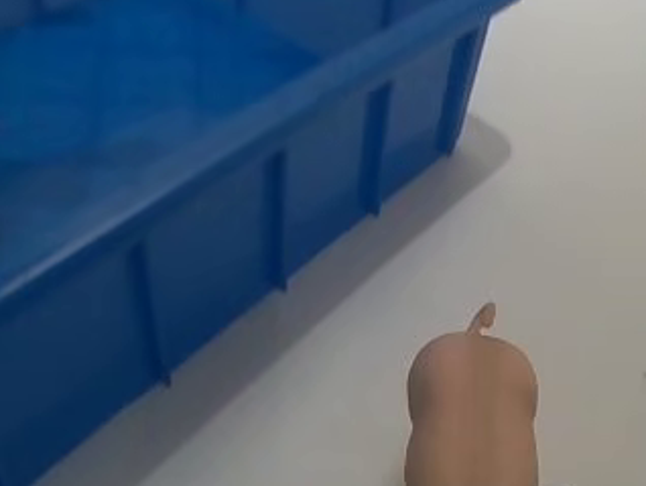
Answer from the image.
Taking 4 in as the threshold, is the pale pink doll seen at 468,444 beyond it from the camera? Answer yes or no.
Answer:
yes
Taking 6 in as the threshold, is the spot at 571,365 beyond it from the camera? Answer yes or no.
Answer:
yes
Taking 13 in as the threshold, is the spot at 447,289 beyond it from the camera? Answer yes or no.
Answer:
no
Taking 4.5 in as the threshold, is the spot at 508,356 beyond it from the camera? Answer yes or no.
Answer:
yes
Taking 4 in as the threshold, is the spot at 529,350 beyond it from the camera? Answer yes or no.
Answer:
yes
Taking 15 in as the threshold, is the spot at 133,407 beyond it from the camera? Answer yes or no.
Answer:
no
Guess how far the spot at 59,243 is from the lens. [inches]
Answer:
around 6.2 in
